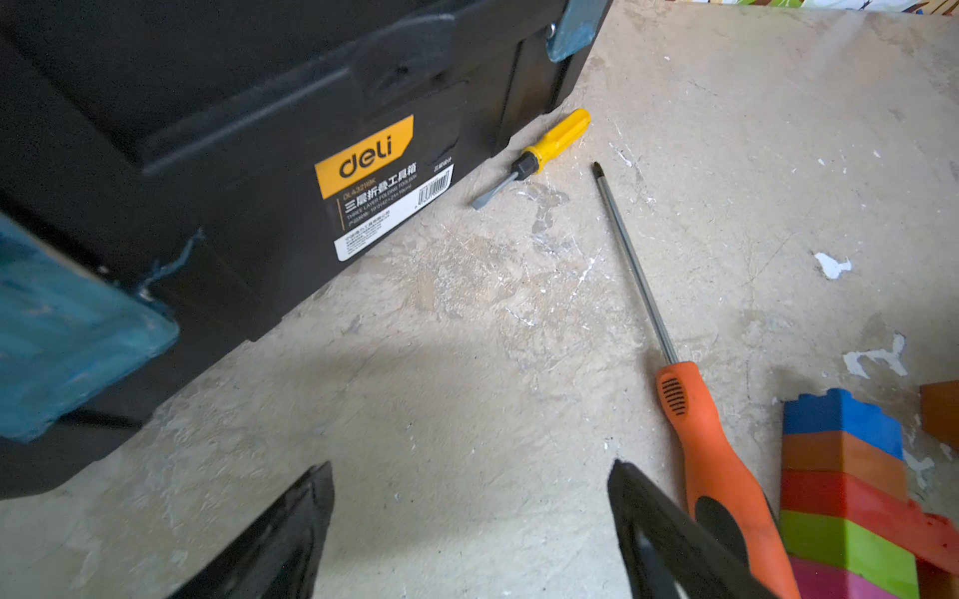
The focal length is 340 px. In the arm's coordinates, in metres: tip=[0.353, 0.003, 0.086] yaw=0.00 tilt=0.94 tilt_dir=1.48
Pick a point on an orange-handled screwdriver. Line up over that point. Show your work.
Orange-handled screwdriver: at (712, 451)
Spot straight below the gripper: (457, 480)
Error right in the picture: about 0.121 m
Error up in the picture: about 0.012 m
Picture right, in the arm's axes = (cos(yaw), sin(yaw)) = (cos(0.00), sin(0.00)) = (1.000, 0.000)
Picture up, in the arm's axes = (-sin(yaw), cos(yaw)) = (0.000, 1.000)
Move = error right * picture right + error up * picture up = 0.121 * (1.000, 0.000) + 0.012 * (0.000, 1.000) = (0.121, 0.012) m
New position = tip + move = (0.353, 0.003) + (0.121, 0.012) = (0.474, 0.015) m
Distance to move = sqrt(0.121^2 + 0.012^2) = 0.122 m
Lined up already (within 0.02 m)? 0.122 >= 0.02, so no
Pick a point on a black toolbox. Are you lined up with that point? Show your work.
Black toolbox: at (258, 155)
Spot straight below the gripper: (457, 480)
Error right in the picture: about -0.066 m
Error up in the picture: about 0.079 m
Picture right, in the arm's axes = (cos(yaw), sin(yaw)) = (cos(0.00), sin(0.00)) = (1.000, 0.000)
Picture up, in the arm's axes = (-sin(yaw), cos(yaw)) = (0.000, 1.000)
Move = error right * picture right + error up * picture up = -0.066 * (1.000, 0.000) + 0.079 * (0.000, 1.000) = (-0.066, 0.079) m
New position = tip + move = (0.353, 0.003) + (-0.066, 0.079) = (0.287, 0.082) m
Distance to move = sqrt((-0.066)^2 + 0.079^2) = 0.103 m
Lined up (within 0.02 m)? 0.103 >= 0.02, so no
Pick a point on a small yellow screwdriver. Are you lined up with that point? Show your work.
Small yellow screwdriver: at (549, 145)
Spot straight below the gripper: (457, 480)
Error right in the picture: about 0.060 m
Error up in the picture: about 0.200 m
Picture right, in the arm's axes = (cos(yaw), sin(yaw)) = (cos(0.00), sin(0.00)) = (1.000, 0.000)
Picture up, in the arm's axes = (-sin(yaw), cos(yaw)) = (0.000, 1.000)
Move = error right * picture right + error up * picture up = 0.060 * (1.000, 0.000) + 0.200 * (0.000, 1.000) = (0.060, 0.200) m
New position = tip + move = (0.353, 0.003) + (0.060, 0.200) = (0.413, 0.203) m
Distance to move = sqrt(0.060^2 + 0.200^2) = 0.209 m
Lined up (within 0.02 m)? 0.209 >= 0.02, so no
